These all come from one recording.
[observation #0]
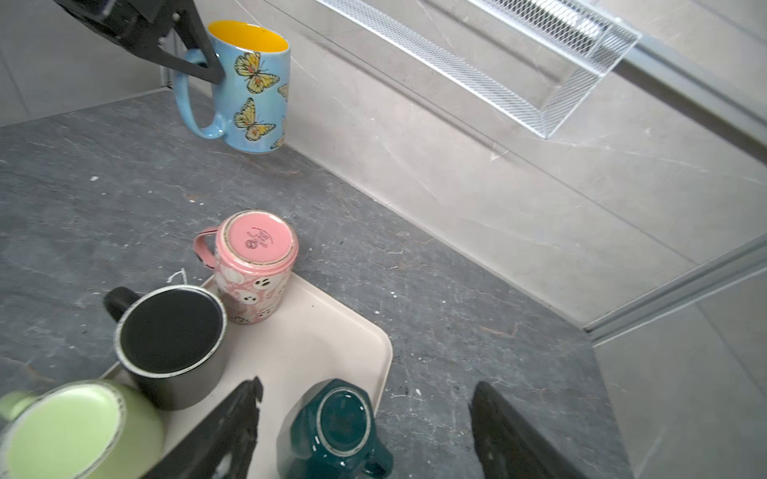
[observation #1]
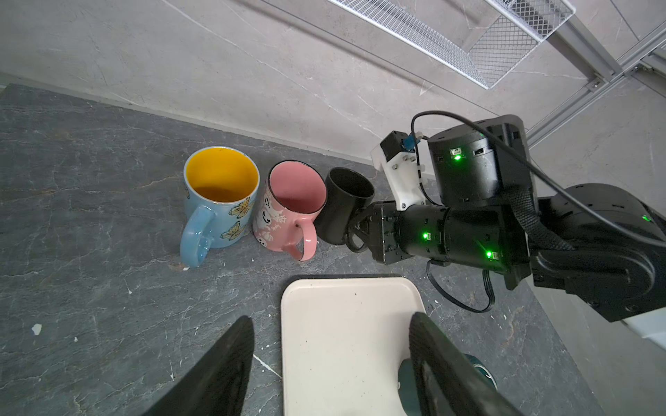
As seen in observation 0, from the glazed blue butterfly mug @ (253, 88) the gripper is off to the right.
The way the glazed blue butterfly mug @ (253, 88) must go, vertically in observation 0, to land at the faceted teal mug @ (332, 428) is down.
